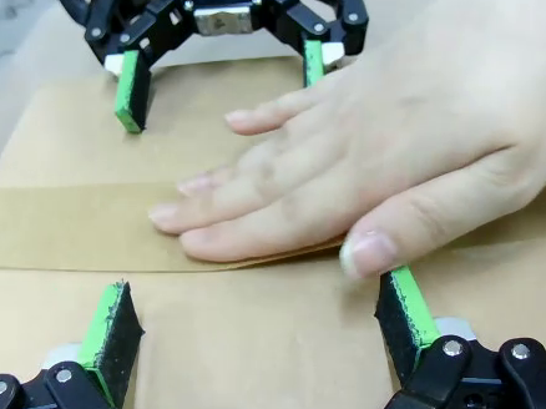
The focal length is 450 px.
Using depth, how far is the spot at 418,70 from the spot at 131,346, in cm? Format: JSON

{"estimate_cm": 12.5}

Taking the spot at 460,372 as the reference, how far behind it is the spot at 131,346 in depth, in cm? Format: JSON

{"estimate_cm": 4.0}

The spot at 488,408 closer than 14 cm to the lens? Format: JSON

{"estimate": true}

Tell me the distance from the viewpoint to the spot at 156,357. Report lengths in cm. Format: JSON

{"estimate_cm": 14.5}

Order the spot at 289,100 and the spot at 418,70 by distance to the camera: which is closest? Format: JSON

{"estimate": "spot at 418,70"}

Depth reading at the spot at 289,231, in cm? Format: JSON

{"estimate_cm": 15.4}

